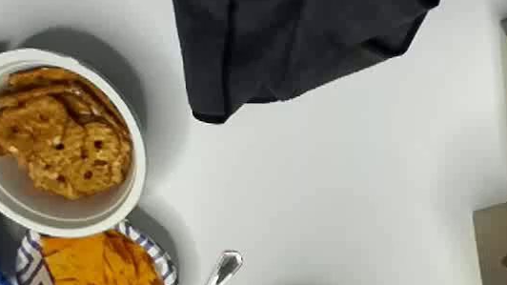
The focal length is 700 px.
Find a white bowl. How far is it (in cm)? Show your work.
Position in the image: (56, 215)
Endpoints: (18, 48), (81, 236)
Span in pixels = √((81 − 18)² + (236 − 48)²) = 198 px
Physical span ≈ 15.6 cm
Distance from the camera = focal length × physical span ÷ span in pixels = 700 × 15.6 ÷ 198 = 55.2 cm
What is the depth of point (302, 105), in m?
0.581
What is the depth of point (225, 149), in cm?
60.6
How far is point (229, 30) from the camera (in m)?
0.528
